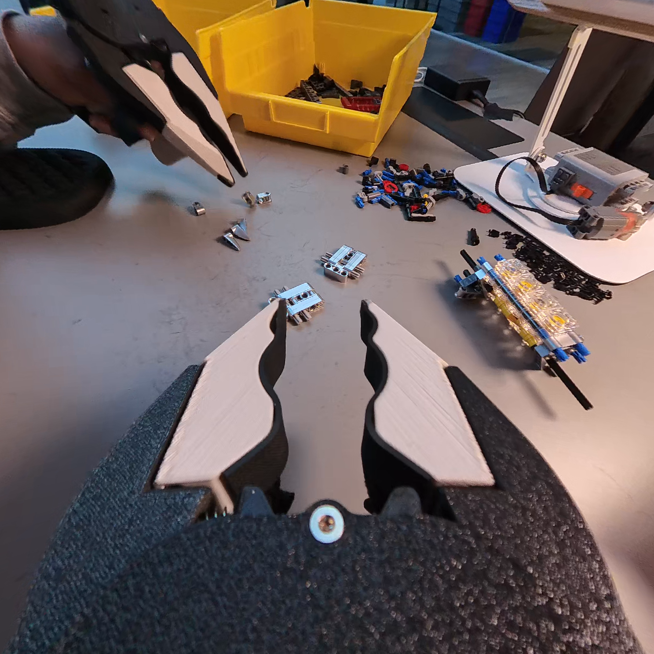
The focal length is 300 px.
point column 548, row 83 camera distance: 153.8cm.
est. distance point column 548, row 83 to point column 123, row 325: 220.8cm.
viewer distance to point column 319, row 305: 23.8cm.
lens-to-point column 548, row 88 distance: 154.8cm.
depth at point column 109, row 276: 25.0cm.
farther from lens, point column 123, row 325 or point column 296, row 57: Point column 296, row 57.
